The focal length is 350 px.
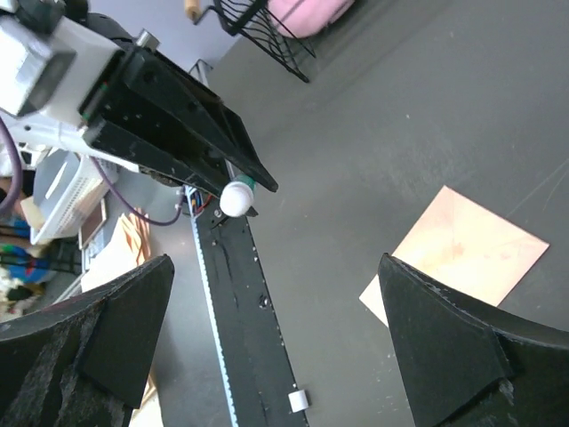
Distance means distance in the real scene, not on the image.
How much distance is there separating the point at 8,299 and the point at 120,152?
3.393m

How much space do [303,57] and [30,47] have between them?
46.5cm

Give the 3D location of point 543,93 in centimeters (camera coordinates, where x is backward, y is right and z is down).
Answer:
(-33.7, 25.4, -12.0)

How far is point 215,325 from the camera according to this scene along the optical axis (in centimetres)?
55.7

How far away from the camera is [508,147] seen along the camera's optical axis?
34.7 cm

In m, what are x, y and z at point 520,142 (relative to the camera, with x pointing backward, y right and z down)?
(-0.341, 0.234, -0.073)

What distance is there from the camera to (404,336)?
12.0 centimetres

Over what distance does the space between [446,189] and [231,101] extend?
17.86 inches

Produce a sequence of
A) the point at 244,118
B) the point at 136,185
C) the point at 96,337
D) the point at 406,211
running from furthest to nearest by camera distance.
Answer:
the point at 136,185, the point at 244,118, the point at 406,211, the point at 96,337

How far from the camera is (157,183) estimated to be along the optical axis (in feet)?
2.541

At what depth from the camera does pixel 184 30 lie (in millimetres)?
720

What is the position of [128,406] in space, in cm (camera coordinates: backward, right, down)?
(-10.9, -4.9, 6.0)

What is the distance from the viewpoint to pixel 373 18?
1.616 ft

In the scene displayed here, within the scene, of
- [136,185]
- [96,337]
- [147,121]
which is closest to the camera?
[96,337]

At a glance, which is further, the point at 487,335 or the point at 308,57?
the point at 308,57

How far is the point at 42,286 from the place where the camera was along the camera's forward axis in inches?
112.99

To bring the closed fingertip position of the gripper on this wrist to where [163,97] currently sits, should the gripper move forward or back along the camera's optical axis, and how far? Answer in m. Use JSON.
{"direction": "forward", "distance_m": 0.068}

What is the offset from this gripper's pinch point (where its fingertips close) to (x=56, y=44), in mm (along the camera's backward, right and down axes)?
(-29, -114, -109)

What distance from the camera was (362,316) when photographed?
408 millimetres

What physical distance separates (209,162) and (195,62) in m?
0.632

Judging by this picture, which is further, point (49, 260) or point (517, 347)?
point (49, 260)

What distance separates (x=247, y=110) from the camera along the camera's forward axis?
2.073 feet

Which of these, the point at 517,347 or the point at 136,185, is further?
the point at 136,185

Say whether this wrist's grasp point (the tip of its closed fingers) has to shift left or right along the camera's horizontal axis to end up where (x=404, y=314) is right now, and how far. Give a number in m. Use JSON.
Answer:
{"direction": "right", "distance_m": 0.046}

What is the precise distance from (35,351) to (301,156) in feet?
1.570

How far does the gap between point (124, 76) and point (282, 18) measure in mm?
406

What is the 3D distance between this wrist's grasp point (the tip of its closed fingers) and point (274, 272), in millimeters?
365
